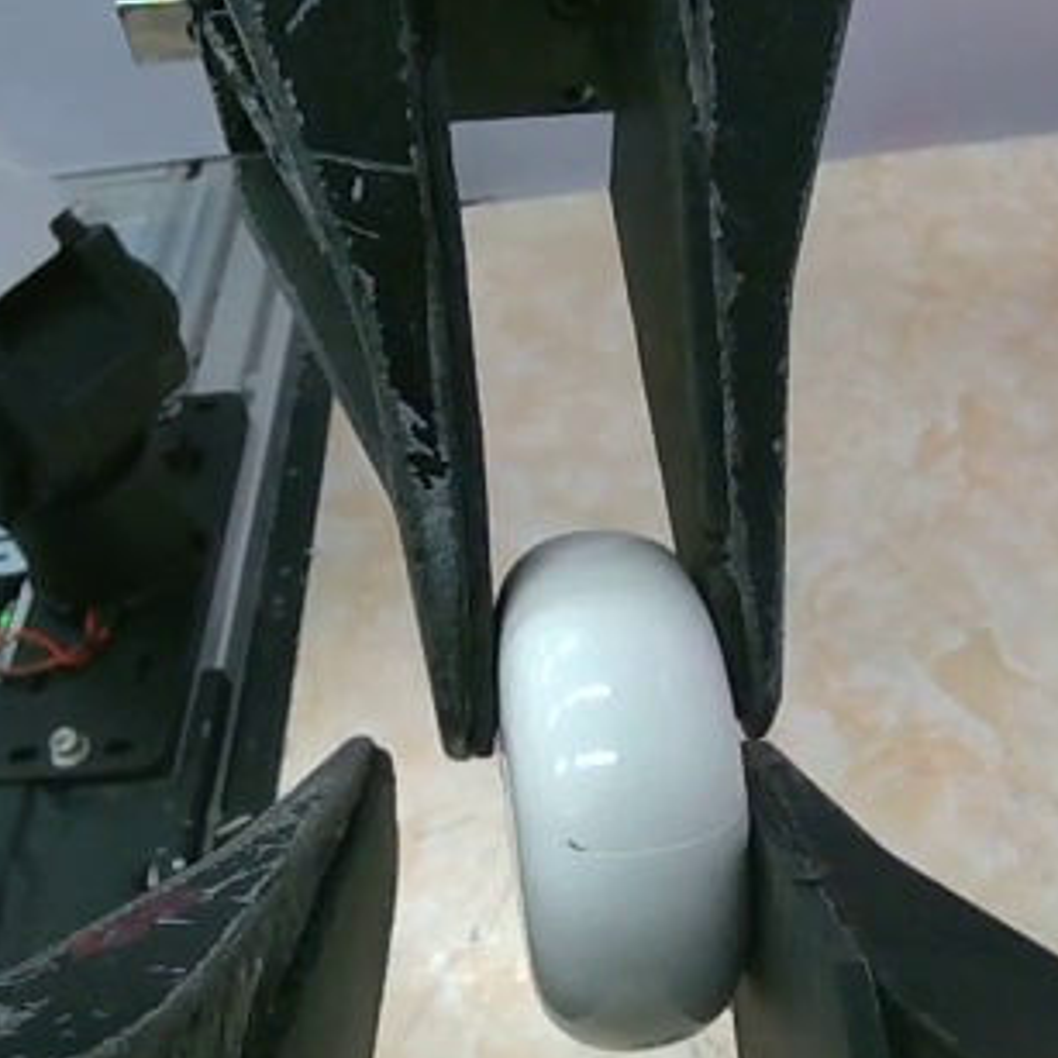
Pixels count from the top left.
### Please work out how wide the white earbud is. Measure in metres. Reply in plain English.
The estimated width of the white earbud is 0.019 meters.

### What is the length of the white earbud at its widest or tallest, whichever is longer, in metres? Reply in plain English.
The longest measurement of the white earbud is around 0.045 meters.

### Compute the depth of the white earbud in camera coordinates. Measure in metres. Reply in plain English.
The depth of the white earbud is 0.110 meters.

